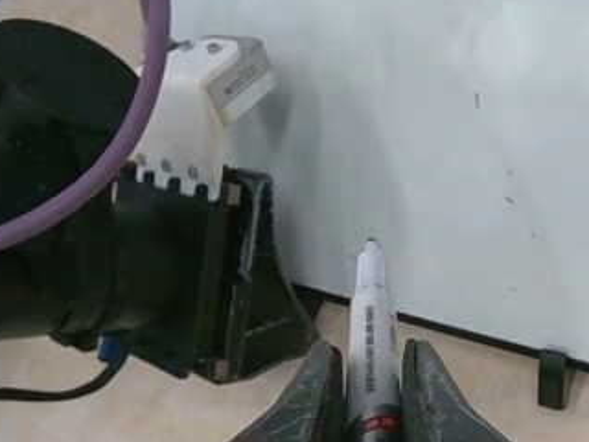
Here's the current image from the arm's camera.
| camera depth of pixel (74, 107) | 27cm. |
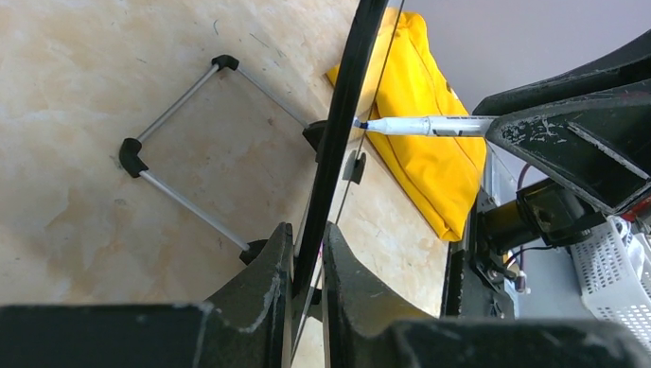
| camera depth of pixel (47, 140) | 21cm. |
